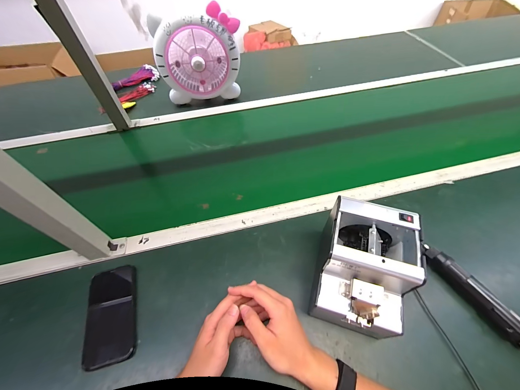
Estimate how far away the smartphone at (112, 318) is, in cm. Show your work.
Edges: (109, 269), (109, 365)
Actual span across the view ≈ 17.7 cm
Span in the image = 365 - 269 = 96 px
Focal length ≈ 230 px
Distance from the camera = focal length × actual span / span in the image = 230 × 17.7 / 96 = 42.4 cm
